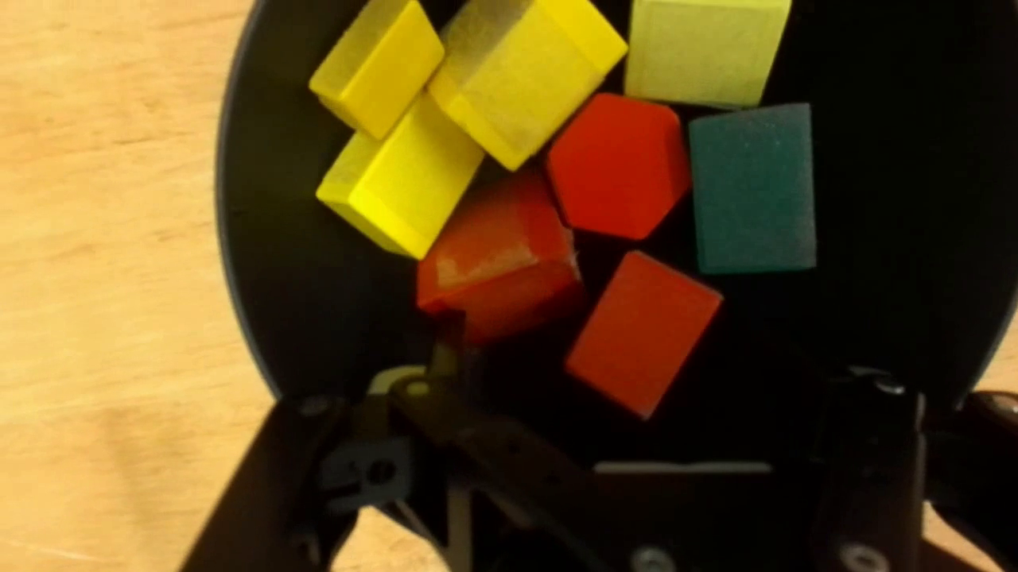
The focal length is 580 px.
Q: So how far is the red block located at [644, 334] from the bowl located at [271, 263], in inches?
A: Just about 4 in.
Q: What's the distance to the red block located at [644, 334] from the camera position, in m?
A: Around 0.14 m.
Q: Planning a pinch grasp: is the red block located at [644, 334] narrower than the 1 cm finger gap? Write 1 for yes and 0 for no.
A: 0
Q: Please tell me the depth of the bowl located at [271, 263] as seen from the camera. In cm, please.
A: Estimated at 13 cm.
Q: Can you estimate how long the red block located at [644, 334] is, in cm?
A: Roughly 4 cm.
